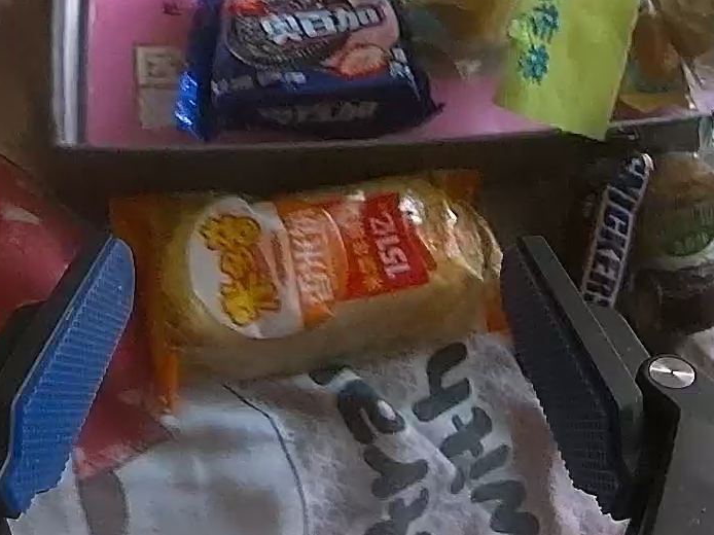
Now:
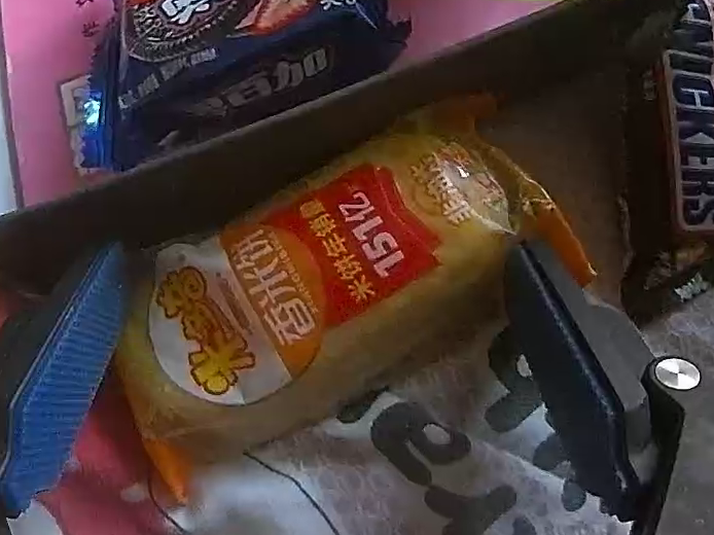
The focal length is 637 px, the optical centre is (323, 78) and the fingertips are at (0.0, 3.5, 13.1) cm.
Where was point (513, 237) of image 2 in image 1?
[482, 282]
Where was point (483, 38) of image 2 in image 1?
[494, 137]
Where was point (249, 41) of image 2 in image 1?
[331, 79]
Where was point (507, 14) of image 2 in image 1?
[512, 124]
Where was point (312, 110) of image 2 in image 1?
[368, 146]
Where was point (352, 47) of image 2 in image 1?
[393, 107]
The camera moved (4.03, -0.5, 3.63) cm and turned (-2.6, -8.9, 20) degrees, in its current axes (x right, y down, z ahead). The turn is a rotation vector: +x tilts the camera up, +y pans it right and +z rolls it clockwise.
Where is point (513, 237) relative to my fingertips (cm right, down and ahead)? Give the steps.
In image 1: (482, 282)
Lens distortion: significant, but it mostly cancels in the depth
Corrected for the turn = (482, 282) rotated by (2.6, 8.9, -20) degrees = (648, 175)
Shift in x = 648 - 513 = 135 px
Pixels from centre = 648 - 323 = 325 px
Depth = (focal length * move right - pixels from centre * move ahead) / shift = (637 * 4.03 - 325 * 3.63) / 135 = (2567.11 - 1179.75) / 135 = 1387.36 / 135 = 10.3 cm
Right of the camera ≈ 3.2 cm
Down from the camera ≈ 2.7 cm
Offset = (right, down, depth) - fingertips = (3.2, 2.7, 10.3) - (0.0, 3.5, 13.1) = (3.2, -0.8, -2.8) cm
Would the fingertips close on that exact spot? maybe
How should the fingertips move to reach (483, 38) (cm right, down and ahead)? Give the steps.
In image 1: (494, 137)
Lens distortion: small
Corrected for the turn = (494, 137) rotated by (2.6, 8.9, -20) degrees = (609, 28)
Shift in x = 609 - 483 = 126 px
Pixels from centre = 609 - 323 = 286 px
Depth = (focal length * move right - pixels from centre * move ahead) / shift = (637 * 4.03 - 286 * 3.63) / 126 = (2567.11 - 1038.18) / 126 = 1528.93 / 126 = 12.1 cm
Right of the camera = (x - centre x) * depth / focal length = (483 - 323) * 12.1 / 637 = 3.0 cm
Down from the camera = (y - centre y) * depth / focal length = (38 - 78) * 12.1 / 637 = -0.8 cm
Offset = (right, down, depth) - fingertips = (3.0, -0.8, 12.1) - (0.0, 3.5, 13.1) = (3.0, -4.3, -1.0) cm
Would the fingertips close on that exact spot? no
